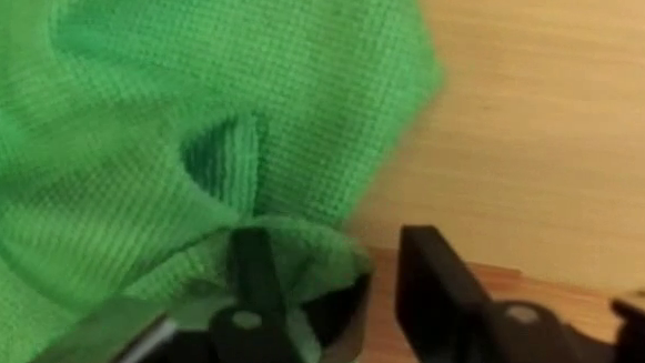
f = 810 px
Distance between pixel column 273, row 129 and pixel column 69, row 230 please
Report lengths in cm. 5.0 cm.
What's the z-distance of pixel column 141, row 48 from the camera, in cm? 17.5 cm.
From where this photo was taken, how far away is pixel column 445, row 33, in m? 0.181 m.
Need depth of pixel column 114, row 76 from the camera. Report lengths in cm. 17.5 cm.
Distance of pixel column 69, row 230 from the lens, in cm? 17.3 cm.
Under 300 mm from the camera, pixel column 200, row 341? Yes.
